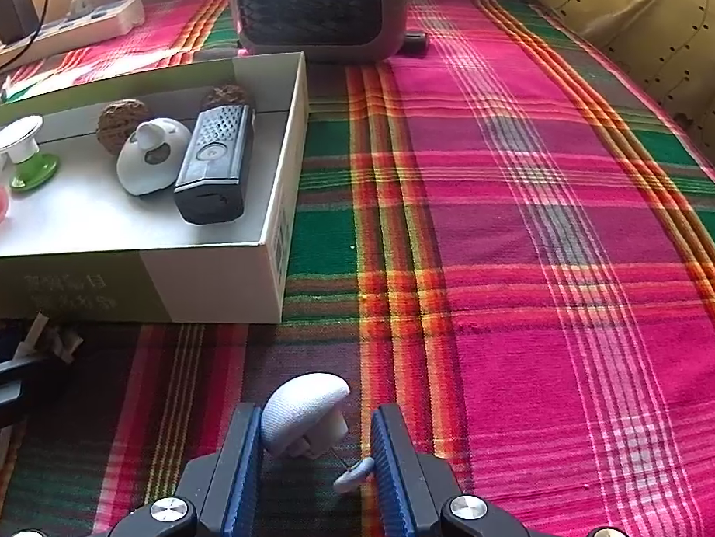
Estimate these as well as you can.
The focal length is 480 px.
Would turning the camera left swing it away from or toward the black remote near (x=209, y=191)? Toward
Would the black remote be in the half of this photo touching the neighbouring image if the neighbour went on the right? No
